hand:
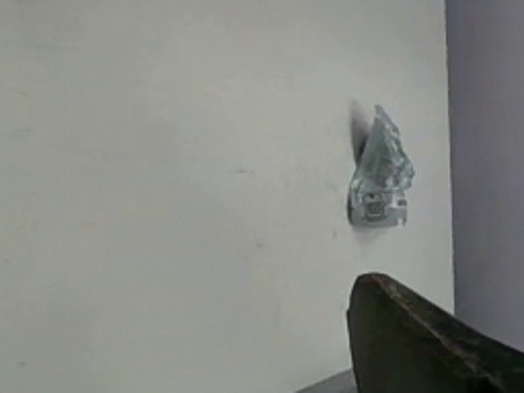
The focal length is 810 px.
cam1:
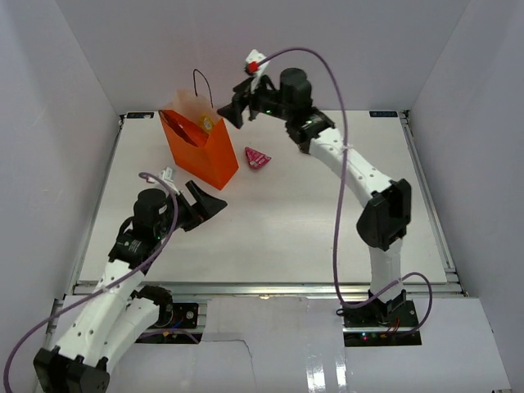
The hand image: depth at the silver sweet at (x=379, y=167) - 24.7in
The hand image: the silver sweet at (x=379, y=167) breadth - 1.9in
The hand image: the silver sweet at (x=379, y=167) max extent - 3.3in
